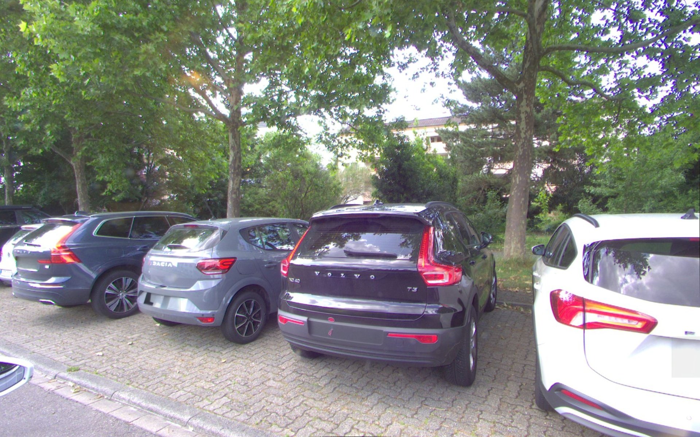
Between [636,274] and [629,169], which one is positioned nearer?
[636,274]

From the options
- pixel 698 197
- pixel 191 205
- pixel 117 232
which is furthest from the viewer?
pixel 191 205

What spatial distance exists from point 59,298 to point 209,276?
109 inches

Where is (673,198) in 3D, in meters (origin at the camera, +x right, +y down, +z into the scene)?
(16.23, -1.28, 17.95)

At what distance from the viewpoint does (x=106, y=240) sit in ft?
18.3

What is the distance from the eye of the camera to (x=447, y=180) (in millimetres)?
14977

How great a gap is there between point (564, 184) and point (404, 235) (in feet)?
93.1

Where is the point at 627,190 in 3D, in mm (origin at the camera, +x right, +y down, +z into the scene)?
(11690, -1415, 15123)

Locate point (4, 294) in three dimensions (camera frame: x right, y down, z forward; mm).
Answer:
(-7298, 1408, 7542)

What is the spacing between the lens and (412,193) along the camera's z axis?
1528cm

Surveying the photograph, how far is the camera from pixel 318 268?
3.11 m

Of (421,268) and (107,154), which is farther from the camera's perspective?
(107,154)

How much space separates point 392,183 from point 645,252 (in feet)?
43.4

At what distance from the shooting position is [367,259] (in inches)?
113

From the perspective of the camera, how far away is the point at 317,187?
20224 millimetres

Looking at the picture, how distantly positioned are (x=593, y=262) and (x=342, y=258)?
5.74ft

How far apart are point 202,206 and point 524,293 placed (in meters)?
30.4

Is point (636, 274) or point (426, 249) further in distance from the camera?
point (426, 249)

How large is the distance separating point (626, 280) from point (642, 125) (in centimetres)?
1274

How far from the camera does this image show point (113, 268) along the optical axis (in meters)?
5.81

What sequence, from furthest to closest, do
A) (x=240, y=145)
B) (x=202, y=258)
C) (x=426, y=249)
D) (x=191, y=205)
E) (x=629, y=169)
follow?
(x=191, y=205)
(x=629, y=169)
(x=240, y=145)
(x=202, y=258)
(x=426, y=249)

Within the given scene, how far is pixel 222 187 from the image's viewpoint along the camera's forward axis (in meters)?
33.7

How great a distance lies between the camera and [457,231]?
11.8 ft
